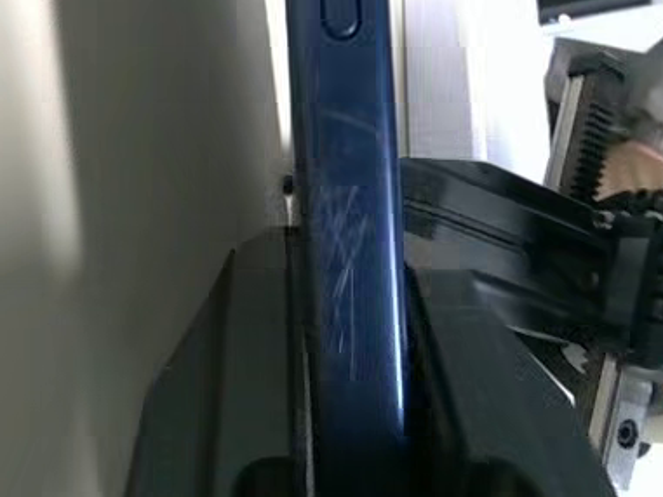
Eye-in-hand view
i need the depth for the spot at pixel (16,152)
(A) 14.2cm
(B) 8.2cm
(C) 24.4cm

B

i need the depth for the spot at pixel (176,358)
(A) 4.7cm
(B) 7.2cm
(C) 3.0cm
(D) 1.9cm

B

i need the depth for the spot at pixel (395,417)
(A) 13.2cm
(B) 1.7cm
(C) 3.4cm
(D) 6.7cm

D

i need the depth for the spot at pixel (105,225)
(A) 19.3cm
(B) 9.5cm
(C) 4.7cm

B

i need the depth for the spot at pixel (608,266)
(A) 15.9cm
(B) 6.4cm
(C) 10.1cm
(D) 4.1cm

A

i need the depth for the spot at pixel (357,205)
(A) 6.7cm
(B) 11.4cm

A

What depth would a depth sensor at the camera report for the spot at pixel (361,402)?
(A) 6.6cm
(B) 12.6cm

A

